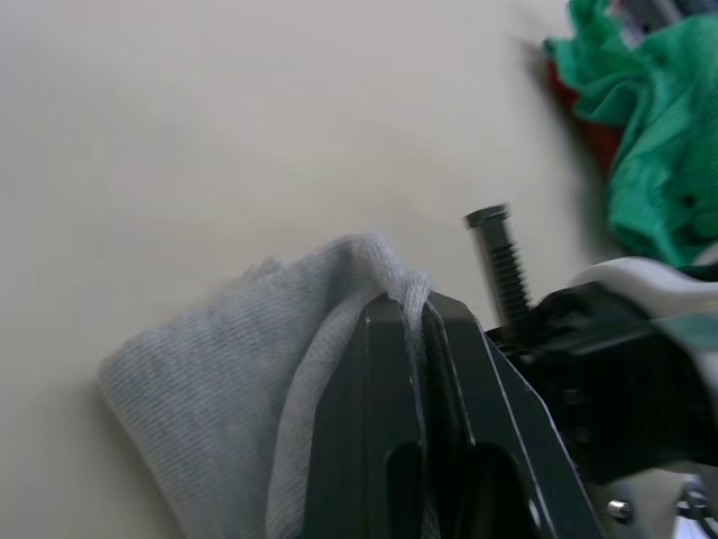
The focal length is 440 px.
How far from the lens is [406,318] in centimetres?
8.0

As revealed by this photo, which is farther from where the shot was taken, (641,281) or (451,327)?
(641,281)

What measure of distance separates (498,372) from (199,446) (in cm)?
5.8

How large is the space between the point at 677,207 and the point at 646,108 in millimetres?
74

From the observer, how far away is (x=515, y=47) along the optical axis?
0.318 meters

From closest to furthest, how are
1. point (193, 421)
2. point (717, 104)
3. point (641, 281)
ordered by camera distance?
1. point (193, 421)
2. point (641, 281)
3. point (717, 104)

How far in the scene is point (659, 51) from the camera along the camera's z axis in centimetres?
31.0

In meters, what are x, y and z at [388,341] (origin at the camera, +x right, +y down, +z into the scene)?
(0.005, 0.011, 0.070)

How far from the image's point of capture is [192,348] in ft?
0.293

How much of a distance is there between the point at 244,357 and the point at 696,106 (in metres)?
0.348

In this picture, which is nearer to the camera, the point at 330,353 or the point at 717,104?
the point at 330,353

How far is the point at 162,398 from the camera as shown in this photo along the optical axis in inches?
3.31

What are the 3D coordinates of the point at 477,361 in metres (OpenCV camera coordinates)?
(0.018, 0.014, 0.066)

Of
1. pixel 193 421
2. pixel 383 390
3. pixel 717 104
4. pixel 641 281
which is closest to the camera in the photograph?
pixel 383 390

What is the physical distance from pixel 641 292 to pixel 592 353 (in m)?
0.037

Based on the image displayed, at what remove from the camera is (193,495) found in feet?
0.276

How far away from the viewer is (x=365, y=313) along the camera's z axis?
7.9 cm

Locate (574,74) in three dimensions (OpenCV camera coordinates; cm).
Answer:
(16.7, -15.0, 33.7)

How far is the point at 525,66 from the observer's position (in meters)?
0.317

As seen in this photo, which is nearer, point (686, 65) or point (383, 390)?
point (383, 390)

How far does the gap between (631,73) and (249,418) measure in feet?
1.180

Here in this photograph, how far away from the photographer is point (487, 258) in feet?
0.458
